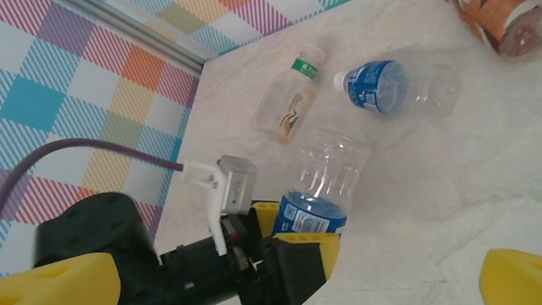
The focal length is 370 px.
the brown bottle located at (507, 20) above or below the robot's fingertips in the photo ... above
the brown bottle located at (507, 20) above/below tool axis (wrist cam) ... up by 1.6 cm
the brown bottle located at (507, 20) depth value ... 34.6 cm
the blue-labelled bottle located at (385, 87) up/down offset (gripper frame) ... down by 7.4 cm
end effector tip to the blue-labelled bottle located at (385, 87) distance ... 37.8 cm
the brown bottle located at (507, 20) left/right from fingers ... right by 20.3 cm
